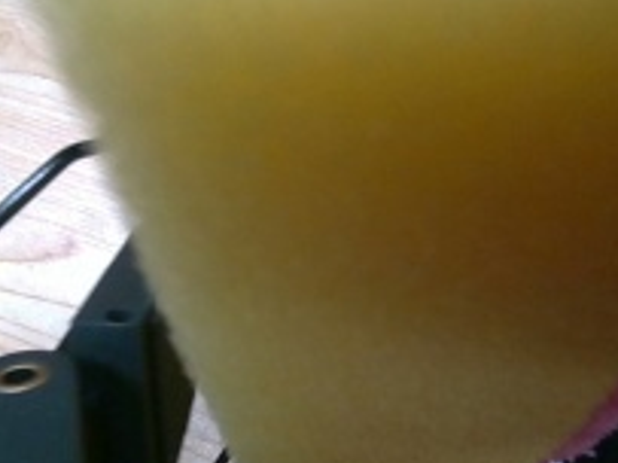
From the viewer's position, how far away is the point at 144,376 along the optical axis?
0.07m

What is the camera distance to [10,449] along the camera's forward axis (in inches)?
2.32

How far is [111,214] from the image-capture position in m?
0.19

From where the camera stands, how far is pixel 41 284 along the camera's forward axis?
177mm

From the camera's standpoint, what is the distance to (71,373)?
0.229 feet

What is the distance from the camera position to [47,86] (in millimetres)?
220

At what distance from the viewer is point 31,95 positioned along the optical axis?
21.8 centimetres
